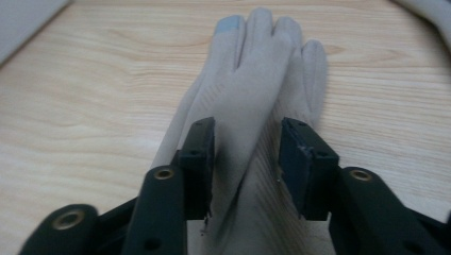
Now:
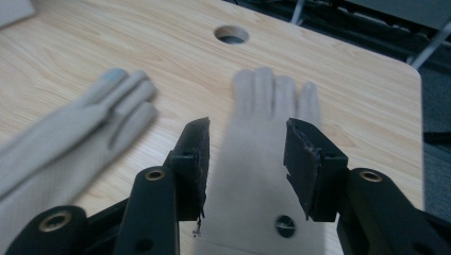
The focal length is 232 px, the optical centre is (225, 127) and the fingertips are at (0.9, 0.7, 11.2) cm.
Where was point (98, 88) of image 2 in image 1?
[228, 43]
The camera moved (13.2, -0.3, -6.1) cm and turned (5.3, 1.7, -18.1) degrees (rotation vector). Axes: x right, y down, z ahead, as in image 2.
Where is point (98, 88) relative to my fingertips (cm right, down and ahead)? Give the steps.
Match in image 1: (228, 43)
Lens distortion: small
Without the rotation = (228, 43) rotated by (-5.3, -1.7, 18.1) degrees = (243, 70)
Parallax in x = 243 - 98 = 145 px
Pixels from centre = 243 - 225 = 18 px
Depth = (focal length * move right - pixels from centre * move ahead) / parallax = (232 * 13.2 - 18 * (-6.1)) / 145 = (3062.4 - (-109.8)) / 145 = 3172.2 / 145 = 21.9 cm
Right of the camera = (x - centre x) * depth / focal length = (98 - 225) * 21.9 / 232 = -12.0 cm
Down from the camera = (y - centre y) * depth / focal length = (88 - 127) * 21.9 / 232 = -3.7 cm
From the fingertips = (right, down, depth) - fingertips = (-12.0, -3.7, 21.9) - (0.9, 0.7, 11.2) = (-12.9, -4.4, 10.7) cm
Is that point where the fingertips would close? no
